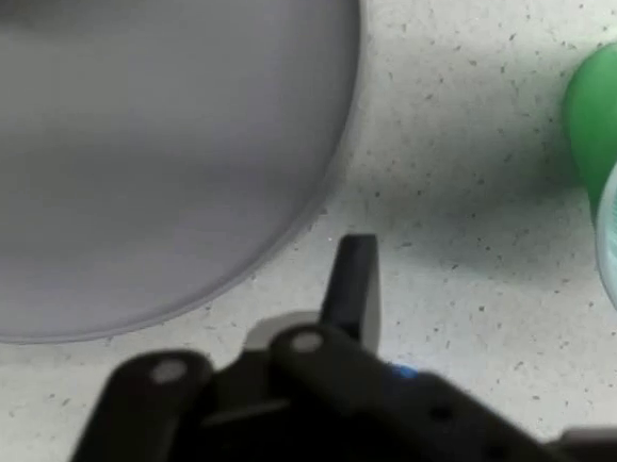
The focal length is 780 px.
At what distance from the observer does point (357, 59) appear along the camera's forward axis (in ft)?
0.951

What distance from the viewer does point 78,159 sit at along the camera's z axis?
0.326m

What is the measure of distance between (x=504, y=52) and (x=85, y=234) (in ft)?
0.609

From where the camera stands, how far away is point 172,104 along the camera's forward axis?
1.029 feet

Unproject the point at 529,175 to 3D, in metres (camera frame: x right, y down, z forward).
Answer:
(0.093, -0.023, 0.318)

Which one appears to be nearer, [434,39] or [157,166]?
[434,39]

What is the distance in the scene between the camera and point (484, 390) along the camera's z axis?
14.32 inches

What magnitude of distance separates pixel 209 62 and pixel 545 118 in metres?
0.135

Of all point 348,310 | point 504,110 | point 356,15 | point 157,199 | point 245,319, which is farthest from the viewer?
point 245,319

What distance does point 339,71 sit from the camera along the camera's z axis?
0.299 m

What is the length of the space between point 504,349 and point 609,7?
0.160 meters

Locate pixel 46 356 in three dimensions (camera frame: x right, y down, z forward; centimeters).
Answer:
(-11.2, 5.4, 37.1)

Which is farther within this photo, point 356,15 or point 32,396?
point 32,396

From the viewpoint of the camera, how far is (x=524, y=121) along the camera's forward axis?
30.8 cm

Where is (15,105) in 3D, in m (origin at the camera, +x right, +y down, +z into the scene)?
(-0.110, -0.049, 0.319)

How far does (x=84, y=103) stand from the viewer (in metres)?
0.317

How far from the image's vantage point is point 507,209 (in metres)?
0.325

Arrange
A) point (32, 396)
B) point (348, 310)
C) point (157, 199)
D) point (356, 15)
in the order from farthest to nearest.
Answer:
point (32, 396)
point (157, 199)
point (356, 15)
point (348, 310)

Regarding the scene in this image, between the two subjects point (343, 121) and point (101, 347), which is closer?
point (343, 121)

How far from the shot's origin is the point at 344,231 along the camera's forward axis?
1.098ft

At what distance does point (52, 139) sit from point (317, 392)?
24.9cm

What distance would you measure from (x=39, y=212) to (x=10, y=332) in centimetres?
5.5
